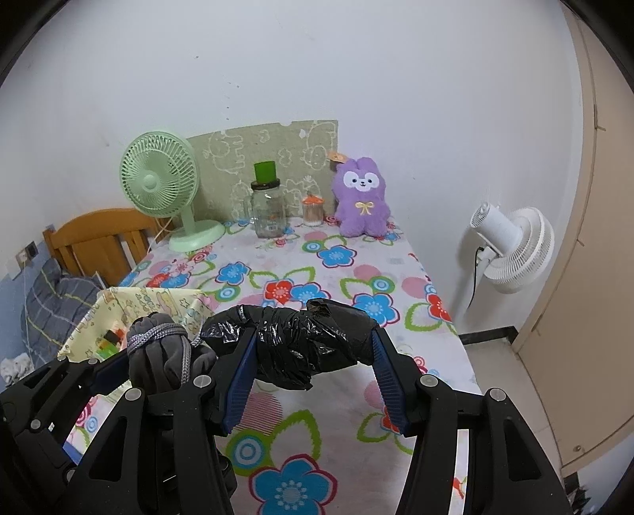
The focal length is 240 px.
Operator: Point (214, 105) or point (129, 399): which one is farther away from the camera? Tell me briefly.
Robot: Looking at point (214, 105) and point (129, 399), the one further back is point (214, 105).
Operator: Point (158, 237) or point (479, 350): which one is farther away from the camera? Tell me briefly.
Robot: Looking at point (158, 237) and point (479, 350), the one further back is point (479, 350).
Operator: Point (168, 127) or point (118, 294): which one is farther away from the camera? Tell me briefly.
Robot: Looking at point (168, 127) and point (118, 294), the one further back is point (168, 127).
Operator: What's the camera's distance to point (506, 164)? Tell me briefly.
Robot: In this image, the depth of point (506, 164) is roughly 0.585m.
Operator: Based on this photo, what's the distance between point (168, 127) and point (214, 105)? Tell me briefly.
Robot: Measured point to point, point (168, 127) and point (214, 105) are 0.170m apart.
